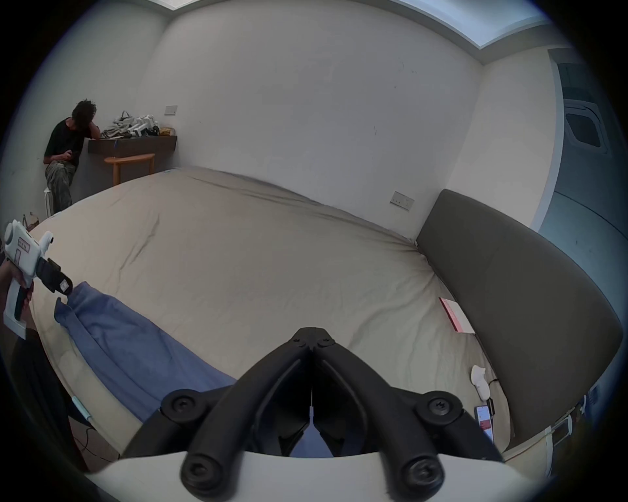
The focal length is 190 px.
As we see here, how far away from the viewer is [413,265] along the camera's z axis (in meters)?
0.960

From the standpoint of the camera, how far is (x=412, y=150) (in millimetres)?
1091

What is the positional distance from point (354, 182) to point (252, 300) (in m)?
1.133

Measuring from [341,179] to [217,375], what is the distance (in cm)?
131.2

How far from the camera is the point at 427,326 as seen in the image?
53.9cm

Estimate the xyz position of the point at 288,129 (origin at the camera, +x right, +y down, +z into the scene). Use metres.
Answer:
(-0.182, -0.871, 1.132)

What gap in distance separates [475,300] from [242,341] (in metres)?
0.938

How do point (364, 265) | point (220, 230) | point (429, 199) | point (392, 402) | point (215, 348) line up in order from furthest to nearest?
point (429, 199)
point (364, 265)
point (220, 230)
point (215, 348)
point (392, 402)

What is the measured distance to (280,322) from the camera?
0.403 metres

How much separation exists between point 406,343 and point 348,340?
7.46 inches

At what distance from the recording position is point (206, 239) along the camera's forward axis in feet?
1.826

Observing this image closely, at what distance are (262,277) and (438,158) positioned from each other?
4.725 feet

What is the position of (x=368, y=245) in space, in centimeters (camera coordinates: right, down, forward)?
(28.7, -2.9, 95.7)

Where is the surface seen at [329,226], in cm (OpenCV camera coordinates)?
(8.2, -13.7, 100.7)

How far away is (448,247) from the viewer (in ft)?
3.093

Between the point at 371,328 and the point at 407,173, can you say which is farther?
the point at 407,173

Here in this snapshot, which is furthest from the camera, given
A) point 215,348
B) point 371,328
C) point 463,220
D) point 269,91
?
point 269,91

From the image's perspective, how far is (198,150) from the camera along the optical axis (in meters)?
1.238

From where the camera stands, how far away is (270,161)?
125.6cm

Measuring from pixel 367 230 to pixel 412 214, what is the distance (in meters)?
0.461

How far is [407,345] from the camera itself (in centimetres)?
44.6

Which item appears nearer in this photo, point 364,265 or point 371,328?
point 371,328
